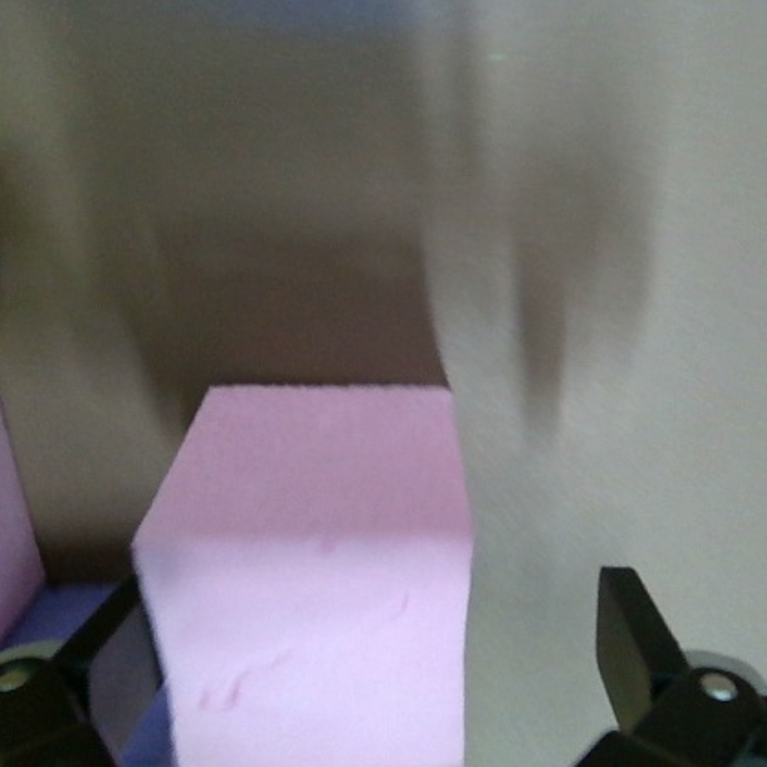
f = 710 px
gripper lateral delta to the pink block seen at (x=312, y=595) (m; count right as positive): -0.011
